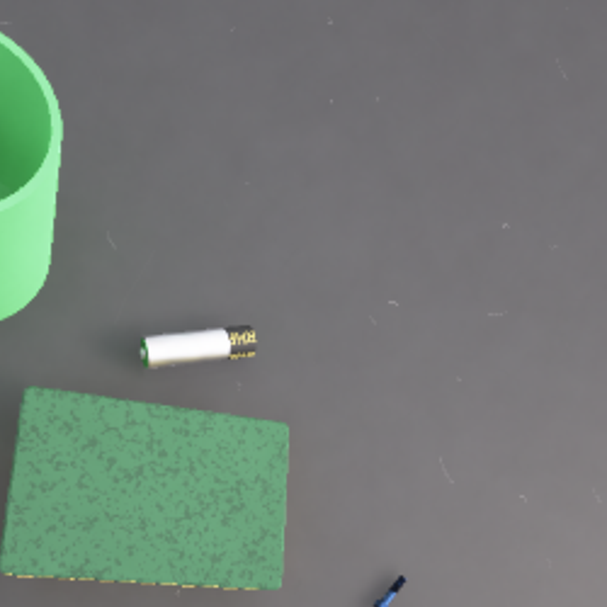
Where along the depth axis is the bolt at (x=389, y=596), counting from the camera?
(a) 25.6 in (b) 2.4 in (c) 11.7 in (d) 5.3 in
(c) 11.7 in
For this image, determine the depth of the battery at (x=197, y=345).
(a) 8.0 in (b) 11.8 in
(b) 11.8 in
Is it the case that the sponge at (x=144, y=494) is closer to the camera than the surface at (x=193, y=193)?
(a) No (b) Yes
(b) Yes
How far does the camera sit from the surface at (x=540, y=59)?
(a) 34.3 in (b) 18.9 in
(b) 18.9 in
